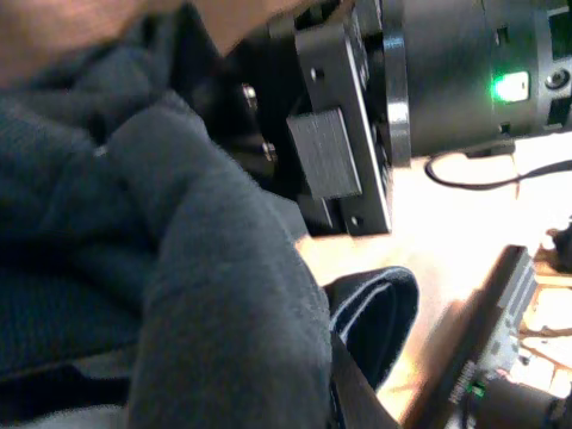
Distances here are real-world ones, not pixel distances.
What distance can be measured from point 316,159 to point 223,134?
5.4cm

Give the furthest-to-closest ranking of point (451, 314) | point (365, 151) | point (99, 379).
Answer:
point (451, 314)
point (365, 151)
point (99, 379)

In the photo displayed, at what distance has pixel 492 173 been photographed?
420 millimetres

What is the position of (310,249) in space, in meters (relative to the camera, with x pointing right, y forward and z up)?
(0.016, 0.246, -0.022)

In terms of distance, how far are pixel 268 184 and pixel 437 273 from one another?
0.25 meters

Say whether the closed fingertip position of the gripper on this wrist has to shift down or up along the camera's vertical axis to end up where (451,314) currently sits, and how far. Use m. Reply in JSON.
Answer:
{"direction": "down", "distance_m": 0.061}

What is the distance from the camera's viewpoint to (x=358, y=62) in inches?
3.95

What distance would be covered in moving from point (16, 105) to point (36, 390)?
0.381ft

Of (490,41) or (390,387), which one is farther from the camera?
(390,387)

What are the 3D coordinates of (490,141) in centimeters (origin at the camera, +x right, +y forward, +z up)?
(6.6, 12.1, 2.4)

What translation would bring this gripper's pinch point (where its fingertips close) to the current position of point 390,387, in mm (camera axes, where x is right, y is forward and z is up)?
(79, 205, -103)

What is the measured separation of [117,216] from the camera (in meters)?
0.13

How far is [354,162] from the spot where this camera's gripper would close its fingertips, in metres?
0.05

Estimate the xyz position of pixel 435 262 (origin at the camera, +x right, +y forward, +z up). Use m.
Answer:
(0.135, 0.343, -0.044)

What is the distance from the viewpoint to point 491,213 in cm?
41.8

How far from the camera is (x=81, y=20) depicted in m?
0.16

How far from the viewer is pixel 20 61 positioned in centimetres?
15.1

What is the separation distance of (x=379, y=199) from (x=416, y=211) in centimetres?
22.4

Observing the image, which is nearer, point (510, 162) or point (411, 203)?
point (411, 203)

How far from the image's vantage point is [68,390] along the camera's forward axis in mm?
76

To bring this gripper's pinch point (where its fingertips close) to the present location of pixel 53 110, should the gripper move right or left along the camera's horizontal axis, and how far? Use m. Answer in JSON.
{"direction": "left", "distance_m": 0.092}

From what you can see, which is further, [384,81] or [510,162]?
[510,162]

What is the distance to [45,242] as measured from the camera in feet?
0.44

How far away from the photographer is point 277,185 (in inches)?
5.97

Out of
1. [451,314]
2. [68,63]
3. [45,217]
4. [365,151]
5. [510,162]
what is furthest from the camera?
[510,162]
